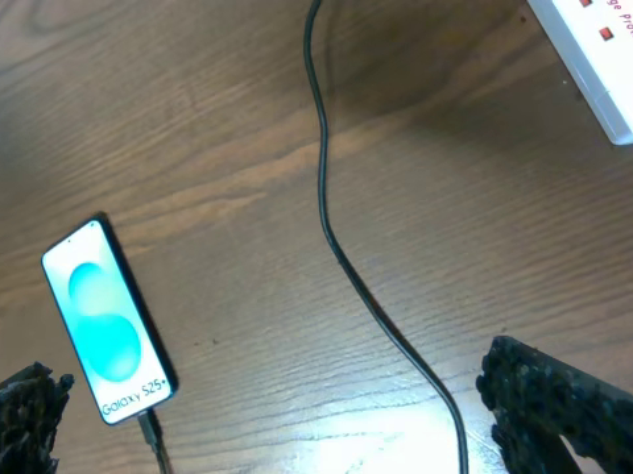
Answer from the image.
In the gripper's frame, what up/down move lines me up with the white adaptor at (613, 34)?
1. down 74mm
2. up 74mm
2
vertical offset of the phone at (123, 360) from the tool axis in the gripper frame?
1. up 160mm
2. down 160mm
2
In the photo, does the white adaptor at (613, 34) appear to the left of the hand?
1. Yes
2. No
2
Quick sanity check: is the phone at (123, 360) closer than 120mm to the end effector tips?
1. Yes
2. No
2
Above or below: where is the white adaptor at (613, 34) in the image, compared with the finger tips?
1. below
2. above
2
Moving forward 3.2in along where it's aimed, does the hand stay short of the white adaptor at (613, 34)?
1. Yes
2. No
1
